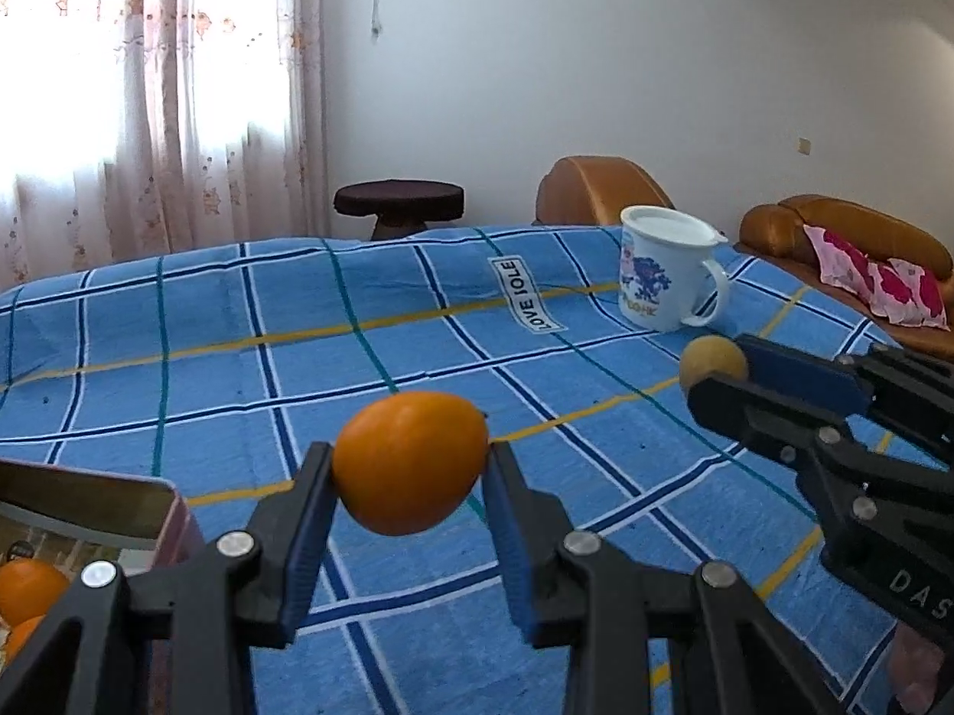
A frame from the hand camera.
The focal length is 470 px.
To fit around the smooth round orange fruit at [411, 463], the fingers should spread 39 mm.
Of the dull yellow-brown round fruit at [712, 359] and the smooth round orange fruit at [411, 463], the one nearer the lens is the smooth round orange fruit.
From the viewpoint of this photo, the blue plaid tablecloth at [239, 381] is 312 mm away.
